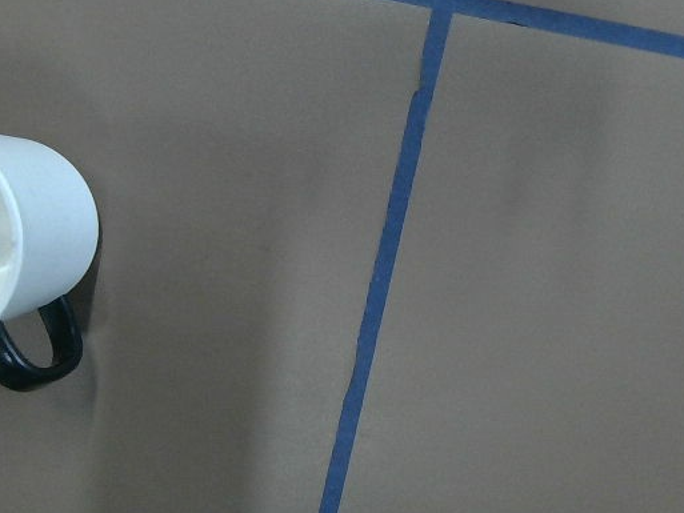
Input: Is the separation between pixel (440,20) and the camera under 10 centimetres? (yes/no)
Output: No.
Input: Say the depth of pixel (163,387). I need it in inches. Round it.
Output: ~13 inches.
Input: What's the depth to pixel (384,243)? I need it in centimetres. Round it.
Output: ~32 centimetres.
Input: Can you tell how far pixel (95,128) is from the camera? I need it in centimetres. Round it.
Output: ~32 centimetres.
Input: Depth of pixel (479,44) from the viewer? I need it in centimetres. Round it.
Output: ~31 centimetres.
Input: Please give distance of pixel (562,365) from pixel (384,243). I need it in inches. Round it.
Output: ~4 inches.
